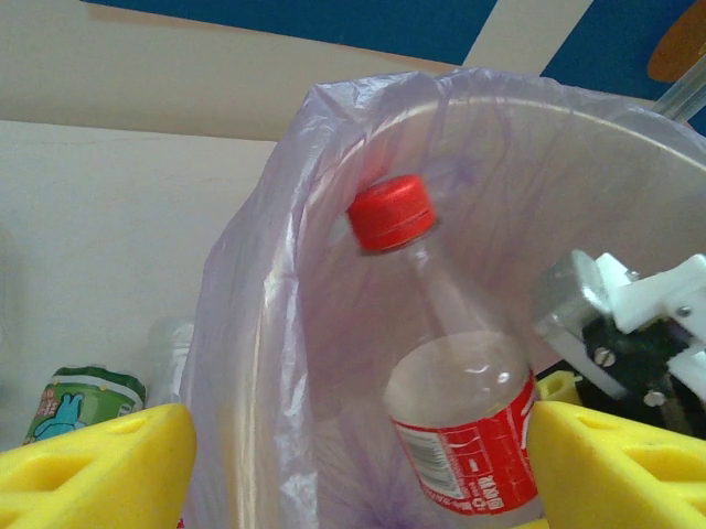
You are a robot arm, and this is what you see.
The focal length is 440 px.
Operator: up or down in the cam view to aim at the lilac bag at <541, 170>
Tell me briefly.
Robot: Up, in its own frame.
Operator: Question for the scene: gripper goes 0.024m ahead in its facing direction — is the red-capped bottle at <459, 391> still beyond it?
Robot: Yes.
Operator: Along the approach axis only, how far from the fingertips to the lilac bag at <541, 170>? Tell me briefly.
Robot: About 0.118m.
Operator: Lateral offset direction of the lilac bag at <541, 170> relative to the TCP: left or right? Tell me briefly.
Robot: Looks like right.
